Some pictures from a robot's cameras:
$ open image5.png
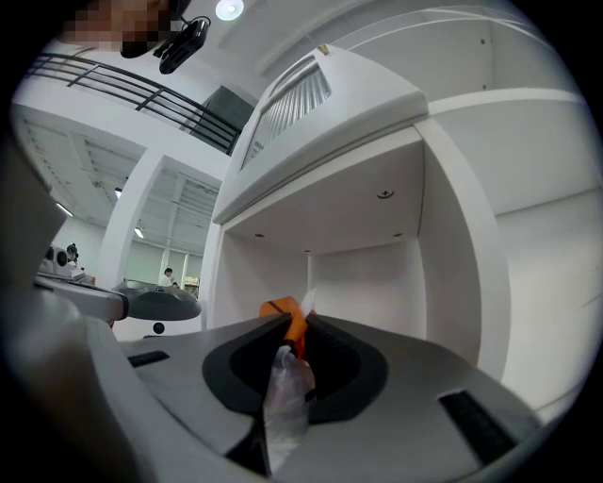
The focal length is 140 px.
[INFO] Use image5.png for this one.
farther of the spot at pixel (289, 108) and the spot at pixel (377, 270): The spot at pixel (377, 270)
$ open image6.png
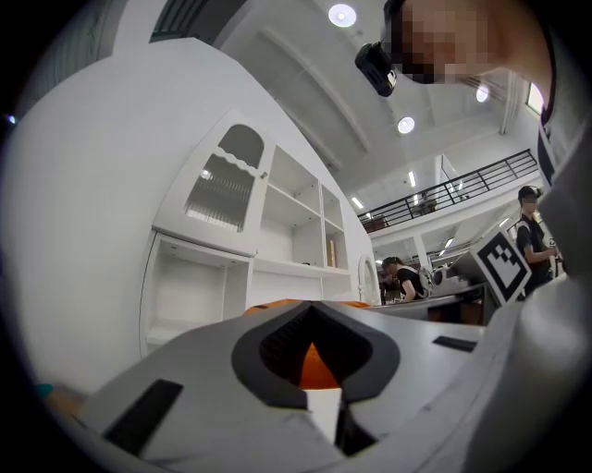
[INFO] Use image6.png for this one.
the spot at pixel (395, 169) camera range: 362.5 cm
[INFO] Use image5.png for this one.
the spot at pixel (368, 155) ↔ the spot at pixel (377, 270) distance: 23.4 cm
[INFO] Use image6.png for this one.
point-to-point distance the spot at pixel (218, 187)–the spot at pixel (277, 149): 47.5 cm
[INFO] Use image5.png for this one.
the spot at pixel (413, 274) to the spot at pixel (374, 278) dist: 7.4 cm
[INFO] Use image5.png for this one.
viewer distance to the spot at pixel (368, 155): 7.9 cm
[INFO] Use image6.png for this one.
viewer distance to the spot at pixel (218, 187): 38.4 cm
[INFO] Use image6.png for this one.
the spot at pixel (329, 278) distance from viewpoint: 94.7 cm
